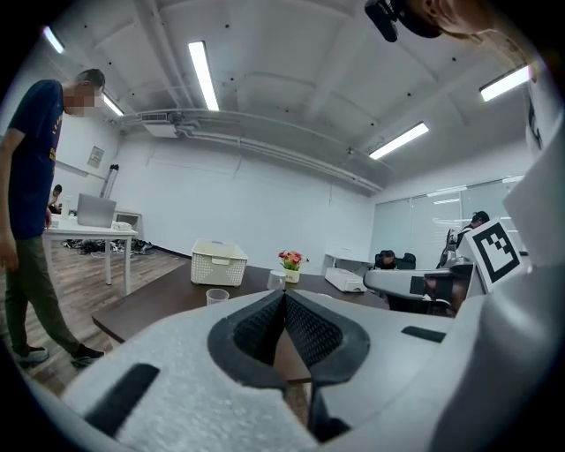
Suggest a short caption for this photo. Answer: Gripper's view of a busy workroom
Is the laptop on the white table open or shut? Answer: The laptop is open.
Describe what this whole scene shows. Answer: A gripper's dark jaws reach out over a dark table in a large white room with bright strip lights. On the table are a cream basket, clear cups, a bunch of flowers and a white box-like item. A person in a dark shirt and cap stands on the left, and other people can be seen further back.
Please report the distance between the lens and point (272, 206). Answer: around 3.01 m
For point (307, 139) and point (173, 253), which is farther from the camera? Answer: point (307, 139)
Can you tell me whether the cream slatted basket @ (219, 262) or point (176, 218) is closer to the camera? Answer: the cream slatted basket @ (219, 262)
